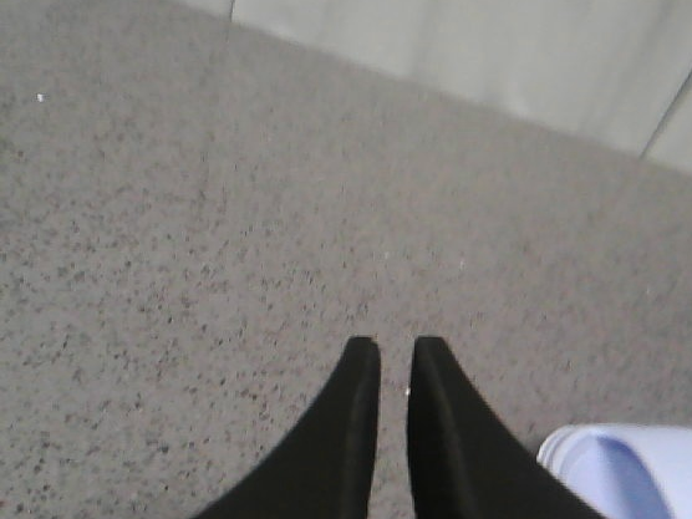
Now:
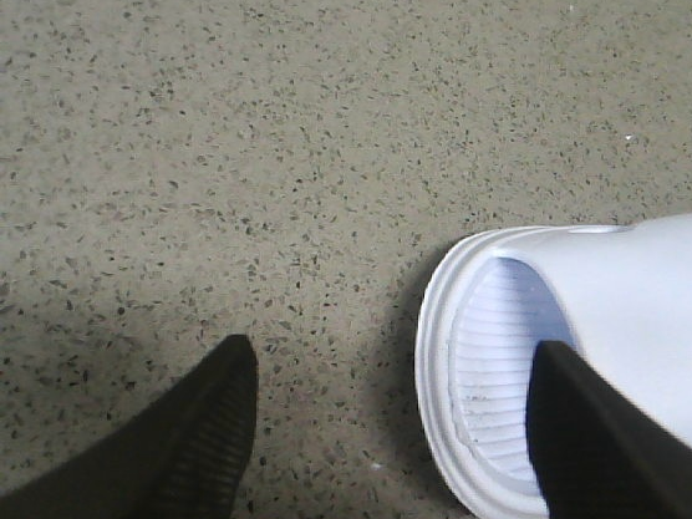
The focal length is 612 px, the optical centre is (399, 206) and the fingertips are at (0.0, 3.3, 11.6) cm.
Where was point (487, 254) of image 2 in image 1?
[582, 434]
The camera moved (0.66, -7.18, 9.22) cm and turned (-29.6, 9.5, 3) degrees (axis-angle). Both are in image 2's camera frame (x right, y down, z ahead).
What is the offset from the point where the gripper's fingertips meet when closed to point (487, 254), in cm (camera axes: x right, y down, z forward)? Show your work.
Match in image 1: (582, 434)
Lens distortion: small
Corrected for the turn = (582, 434) rotated by (29.6, -9.5, -3) degrees = (471, 98)
Shift in y = 98 − 254 = -156 px
Pixels from centre = 98 − 206 = -108 px
Depth = (focal length × move down − pixels from centre × move ahead) ÷ shift = (612 × (-7.18) − (-108) × 9.22) ÷ (-156) = (-4394.16 − (-995.76)) ÷ (-156) = -3398.4 ÷ (-156) = 21.8 cm
Right of the camera = (x − centre x) × depth ÷ focal length = (487 − 399) × 21.8 ÷ 612 = 3.1 cm
Down from the camera = (y − centre y) × depth ÷ focal length = (254 − 206) × 21.8 ÷ 612 = 1.7 cm
From the fingertips = (right, down, depth) − fingertips = (3.1, 1.7, 21.8) − (0.0, 3.3, 11.6) = (3.1, -1.6, 10.2) cm
Between the fingers? no
